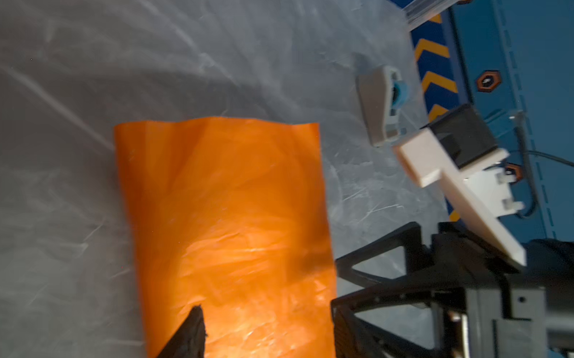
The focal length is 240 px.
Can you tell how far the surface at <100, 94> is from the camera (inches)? Around 7.4 in
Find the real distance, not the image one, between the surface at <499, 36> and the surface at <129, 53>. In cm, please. Around 71.3 cm
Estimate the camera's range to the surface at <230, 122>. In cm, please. Around 16.6 cm
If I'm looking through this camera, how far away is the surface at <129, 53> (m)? Around 0.208 m
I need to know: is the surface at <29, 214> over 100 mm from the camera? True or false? True
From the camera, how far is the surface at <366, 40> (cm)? Around 47.7 cm
